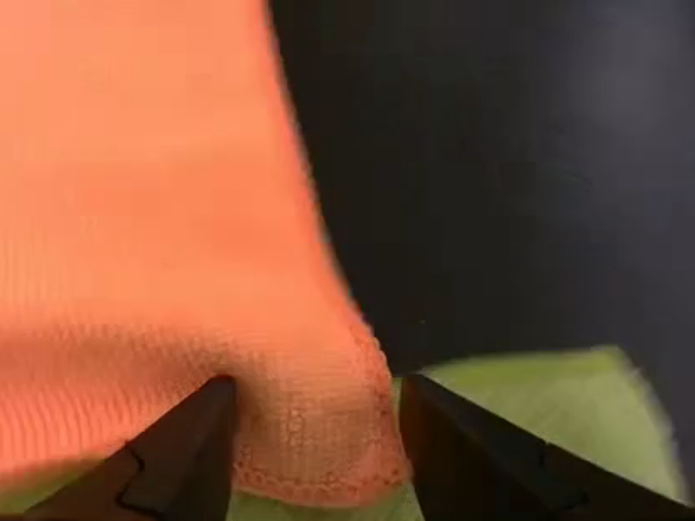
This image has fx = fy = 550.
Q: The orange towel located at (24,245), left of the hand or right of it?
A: Left for the orange towel.
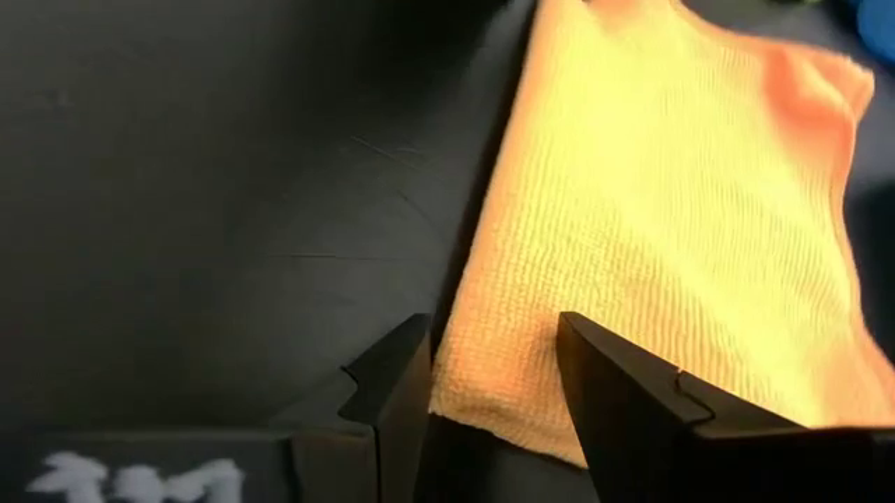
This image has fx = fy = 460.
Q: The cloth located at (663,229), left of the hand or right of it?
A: Right for the cloth located at (663,229).
